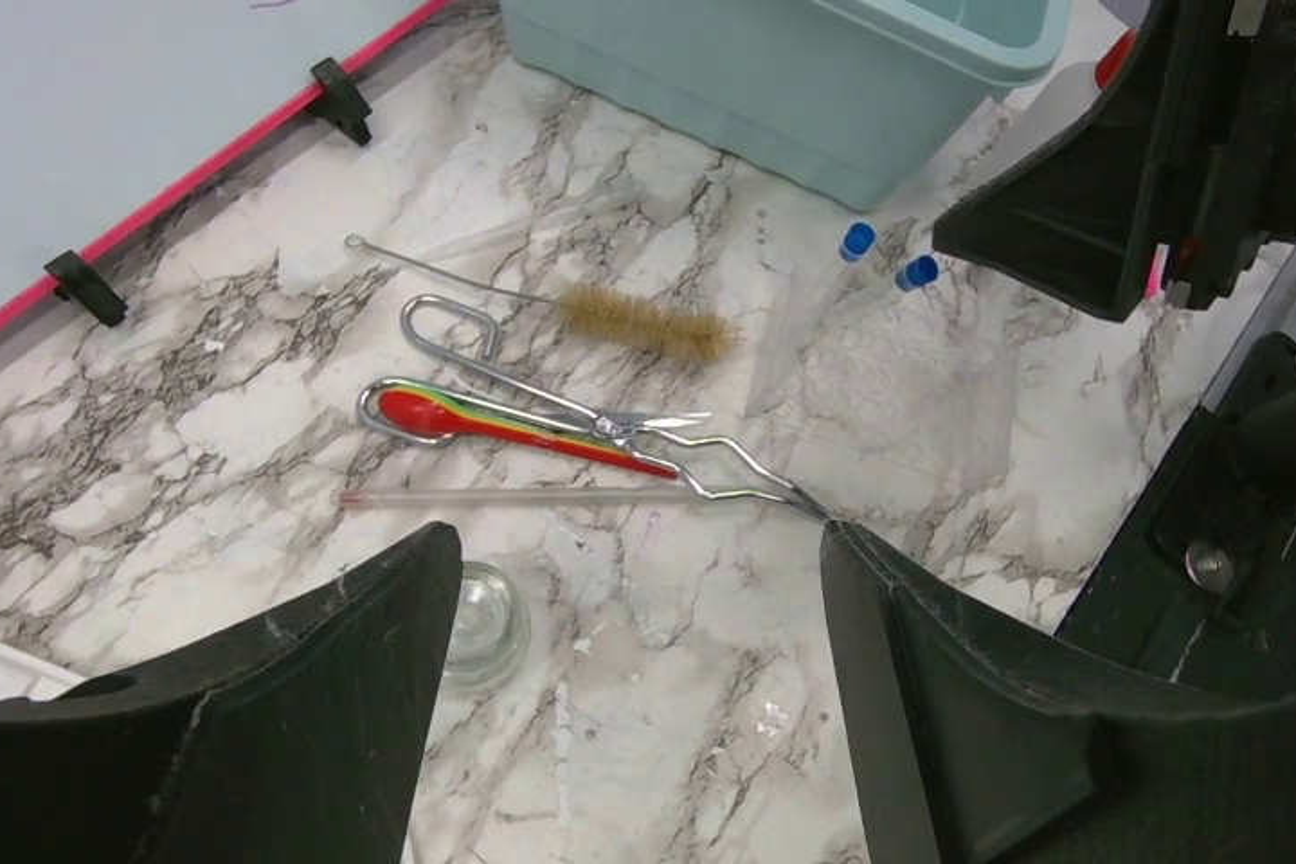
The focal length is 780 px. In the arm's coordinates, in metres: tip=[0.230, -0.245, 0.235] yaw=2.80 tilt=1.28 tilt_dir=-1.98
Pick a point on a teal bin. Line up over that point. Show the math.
Teal bin: at (830, 89)
Where the gripper would land: (558, 670)
Offset right in the image ≈ 0.112 m
Offset up in the image ≈ 0.268 m
Image right, in the arm's axes = (cos(yaw), sin(yaw)) = (cos(2.80), sin(2.80)) = (-0.942, 0.335)
Image up, in the arm's axes = (-sin(yaw), cos(yaw)) = (-0.335, -0.942)
Move = offset right * image right + offset up * image up = 0.112 * (-0.942, 0.335) + 0.268 * (-0.335, -0.942) = (-0.195, -0.215) m
New position = tip + move = (0.230, -0.245) + (-0.195, -0.215) = (0.035, -0.460) m
Distance to move = sqrt((-0.195)^2 + (-0.215)^2) = 0.290 m
Lined up to begin with (within 0.02 m)? 0.290 >= 0.02, so no
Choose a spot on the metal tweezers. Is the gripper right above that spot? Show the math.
Metal tweezers: at (614, 427)
Where the gripper would land: (558, 670)
Offset right in the image ≈ 0.021 m
Offset up in the image ≈ 0.115 m
Image right, in the arm's axes = (cos(yaw), sin(yaw)) = (cos(2.80), sin(2.80)) = (-0.942, 0.335)
Image up, in the arm's axes = (-sin(yaw), cos(yaw)) = (-0.335, -0.942)
Move = offset right * image right + offset up * image up = 0.021 * (-0.942, 0.335) + 0.115 * (-0.335, -0.942) = (-0.058, -0.101) m
New position = tip + move = (0.230, -0.245) + (-0.058, -0.101) = (0.172, -0.346) m
Distance to move = sqrt((-0.058)^2 + (-0.101)^2) = 0.116 m
Lined up (within 0.02 m)? 0.116 >= 0.02, so no
